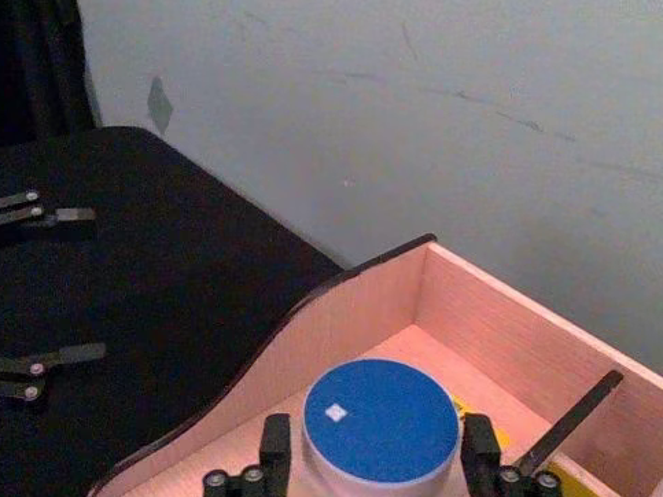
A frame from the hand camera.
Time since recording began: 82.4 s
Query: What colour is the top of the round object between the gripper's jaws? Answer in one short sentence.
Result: The top of the round object is blue.
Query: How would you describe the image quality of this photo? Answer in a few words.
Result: Somewhat grainy and soft
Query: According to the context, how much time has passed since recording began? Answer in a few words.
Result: 82.4 seconds
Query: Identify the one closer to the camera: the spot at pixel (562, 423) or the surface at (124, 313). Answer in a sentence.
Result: Between the spot at pixel (562, 423) and the surface at (124, 313), the one closer to the camera is the spot at pixel (562, 423).
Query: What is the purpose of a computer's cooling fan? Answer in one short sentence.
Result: It moves air to carry heat away from the computer's components.
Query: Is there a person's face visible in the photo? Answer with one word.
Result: No
